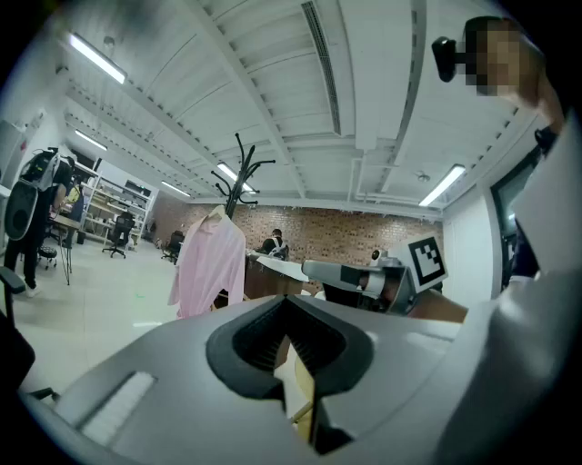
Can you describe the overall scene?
This is a wide, fisheye view of a bright indoor workspace with strip lights overhead and a brick-patterned wall at the back. A gripper fills the foreground, with clothing on a hanger beyond it and office chairs and shelves off to the left. A few people are around the room, including one close by at the upper right whose face is blurred out.
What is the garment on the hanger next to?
It is next to a dark coat stand with branching arms.
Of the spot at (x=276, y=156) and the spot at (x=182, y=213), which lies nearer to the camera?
The spot at (x=276, y=156)
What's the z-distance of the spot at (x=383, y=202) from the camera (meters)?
Around 2.79 m
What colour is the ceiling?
White
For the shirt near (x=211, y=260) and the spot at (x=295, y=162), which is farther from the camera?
The spot at (x=295, y=162)
